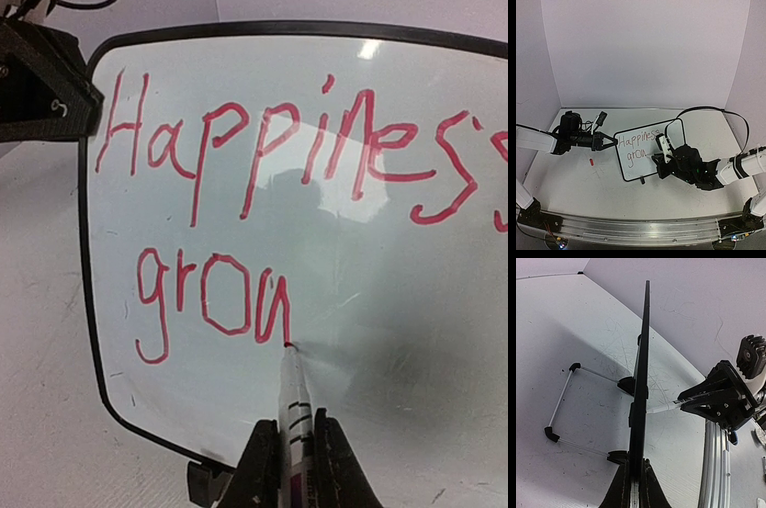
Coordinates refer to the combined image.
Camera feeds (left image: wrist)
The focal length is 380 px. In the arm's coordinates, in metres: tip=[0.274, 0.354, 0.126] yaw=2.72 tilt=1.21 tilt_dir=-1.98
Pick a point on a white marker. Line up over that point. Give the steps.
White marker: pixel (296, 404)
Going straight down, the gripper lands at: (310, 485)
Gap right in the picture ~ -0.001 m
Gap up in the picture ~ 0.009 m
Picture right, in the arm's axes = (cos(yaw), sin(yaw)) = (cos(2.72), sin(2.72)) = (-0.912, 0.409)
Picture up, in the arm's axes = (-sin(yaw), cos(yaw)) = (-0.409, -0.912)
Move = gap right * picture right + gap up * picture up = -0.001 * (-0.912, 0.409) + 0.009 * (-0.409, -0.912) = (-0.003, -0.009) m
New position = tip + move = (0.274, 0.354) + (-0.003, -0.009) = (0.271, 0.345) m
Distance to move = sqrt((-0.003)**2 + (-0.009)**2) = 0.009 m
Lined up before the move (within 0.02 m)? 0.009 < 0.02, so yes
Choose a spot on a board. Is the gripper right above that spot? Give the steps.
Board: pixel (445, 344)
Going straight down, the gripper lands at: (310, 485)
Gap right in the picture ~ 0.052 m
Gap up in the picture ~ 0.033 m
Picture right, in the arm's axes = (cos(yaw), sin(yaw)) = (cos(2.72), sin(2.72)) = (-0.912, 0.409)
Picture up, in the arm's axes = (-sin(yaw), cos(yaw)) = (-0.409, -0.912)
Move = gap right * picture right + gap up * picture up = 0.052 * (-0.912, 0.409) + 0.033 * (-0.409, -0.912) = (-0.061, -0.009) m
New position = tip + move = (0.274, 0.354) + (-0.061, -0.009) = (0.213, 0.345) m
Distance to move = sqrt((-0.061)**2 + (-0.009)**2) = 0.062 m
Lined up (within 0.02 m)? 0.062 >= 0.02, so no
